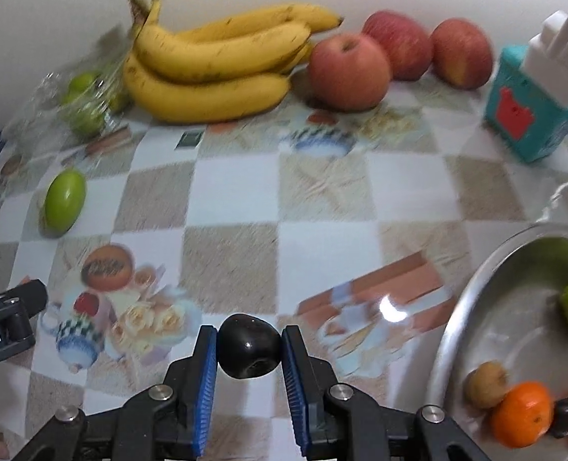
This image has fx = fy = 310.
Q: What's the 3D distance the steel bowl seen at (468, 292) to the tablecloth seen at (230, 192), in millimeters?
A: 171
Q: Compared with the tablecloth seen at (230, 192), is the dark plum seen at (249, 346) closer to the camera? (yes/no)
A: Yes
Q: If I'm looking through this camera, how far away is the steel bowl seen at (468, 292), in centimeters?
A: 14.2
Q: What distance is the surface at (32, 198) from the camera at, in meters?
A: 0.255
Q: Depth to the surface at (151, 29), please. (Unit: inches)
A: 9.1
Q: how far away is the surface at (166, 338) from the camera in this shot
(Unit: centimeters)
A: 17.7
